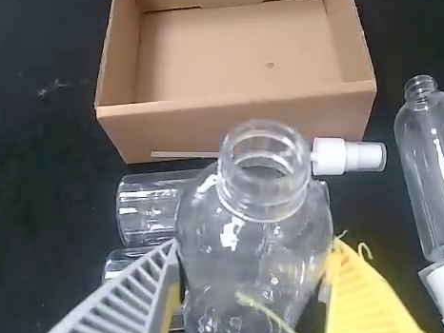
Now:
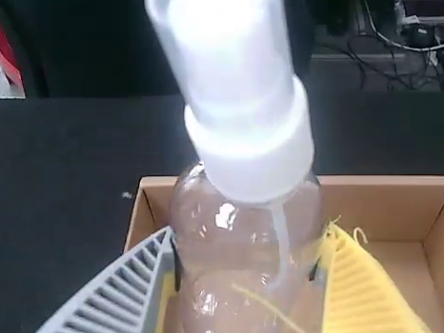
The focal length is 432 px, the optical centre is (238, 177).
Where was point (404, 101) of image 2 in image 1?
out of view
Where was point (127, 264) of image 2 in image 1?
on the gripper
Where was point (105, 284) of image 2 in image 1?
on the gripper
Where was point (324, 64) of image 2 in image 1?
out of view
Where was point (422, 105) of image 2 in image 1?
out of view
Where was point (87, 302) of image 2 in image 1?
on the gripper
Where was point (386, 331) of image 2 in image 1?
on the gripper
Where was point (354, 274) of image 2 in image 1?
on the gripper
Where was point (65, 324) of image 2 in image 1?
on the gripper
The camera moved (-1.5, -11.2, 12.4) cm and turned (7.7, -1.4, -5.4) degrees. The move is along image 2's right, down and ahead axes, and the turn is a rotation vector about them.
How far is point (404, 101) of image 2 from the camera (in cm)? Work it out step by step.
Match in image 1: out of view, so can't triangulate
Depth ≈ 30.7 cm
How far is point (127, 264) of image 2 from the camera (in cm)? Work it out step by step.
Match in image 1: it moves with the camera, so can't triangulate
Depth ≈ 10.9 cm
